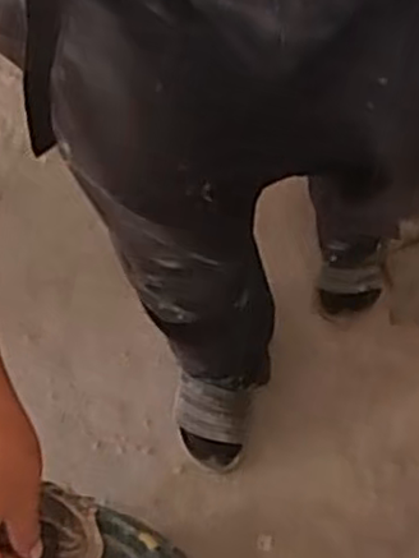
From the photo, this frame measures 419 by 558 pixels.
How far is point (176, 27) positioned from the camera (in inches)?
23.96

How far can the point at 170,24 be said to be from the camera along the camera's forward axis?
0.607 meters

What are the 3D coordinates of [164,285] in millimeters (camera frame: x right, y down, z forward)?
(-47, 8, 909)

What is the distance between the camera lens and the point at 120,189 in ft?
2.379

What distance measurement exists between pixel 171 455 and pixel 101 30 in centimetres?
81.8

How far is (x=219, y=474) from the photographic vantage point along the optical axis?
1.288 m

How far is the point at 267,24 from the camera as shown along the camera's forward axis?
1.883 feet

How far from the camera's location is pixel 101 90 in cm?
65.1

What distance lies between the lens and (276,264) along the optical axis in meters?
1.355

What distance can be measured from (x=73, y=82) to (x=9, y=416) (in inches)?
10.15

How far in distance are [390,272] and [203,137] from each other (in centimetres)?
22.1

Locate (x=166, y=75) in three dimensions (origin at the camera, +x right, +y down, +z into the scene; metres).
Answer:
(-0.030, -0.145, 0.640)

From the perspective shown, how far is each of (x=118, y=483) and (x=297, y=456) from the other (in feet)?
0.930

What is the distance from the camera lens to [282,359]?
133.2 cm

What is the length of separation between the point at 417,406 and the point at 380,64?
0.795 metres

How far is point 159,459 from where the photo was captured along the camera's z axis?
51.26 inches

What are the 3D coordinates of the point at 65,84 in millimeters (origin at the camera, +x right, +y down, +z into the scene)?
(-103, -139, 649)

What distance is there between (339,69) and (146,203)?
20.2cm
